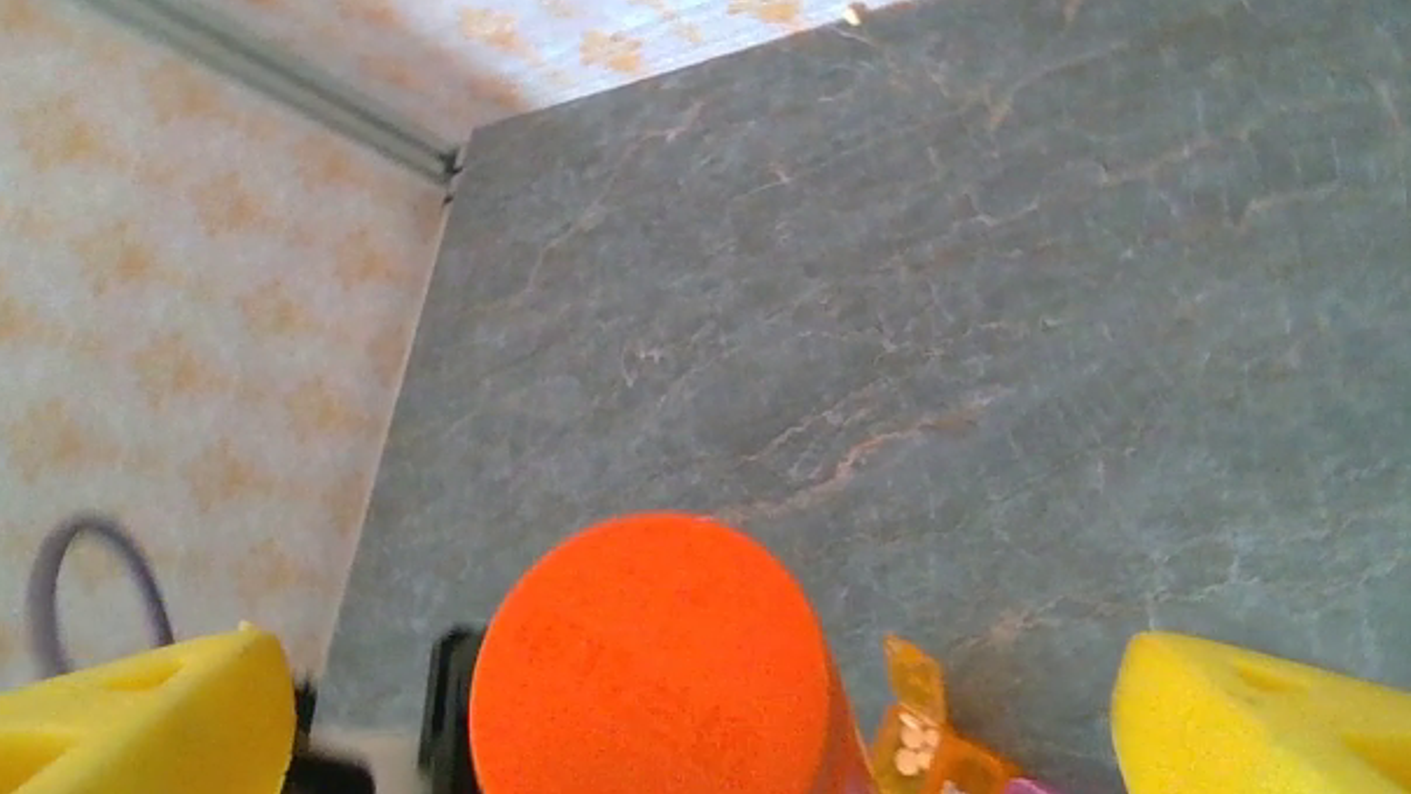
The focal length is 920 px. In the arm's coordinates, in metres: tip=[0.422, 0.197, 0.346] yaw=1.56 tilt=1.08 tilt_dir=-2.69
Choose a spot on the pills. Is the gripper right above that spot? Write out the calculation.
Pills: pixel (921, 743)
Spot straight below the gripper: (847, 694)
Offset right in the picture: about -0.135 m (as if seen from straight overhead; perspective puts the point's pixel right of the landing spot)
Offset up in the picture: about 0.005 m (as if seen from straight overhead; perspective puts the point's pixel below the landing spot)
Picture right, in the arm's axes = (cos(yaw), sin(yaw)) = (cos(1.56), sin(1.56)) = (0.011, 1.000)
Picture up, in the arm's axes = (-sin(yaw), cos(yaw)) = (-1.000, 0.011)
Move = offset right * picture right + offset up * picture up = -0.135 * (0.011, 1.000) + 0.005 * (-1.000, 0.011) = (-0.006, -0.135) m
Goal = tip + move = (0.422, 0.197) + (-0.006, -0.135) = (0.416, 0.062) m
Distance to move = sqrt((-0.006)^2 + (-0.135)^2) = 0.135 m
Lined up (within 0.02 m)? 0.135 >= 0.02, so no
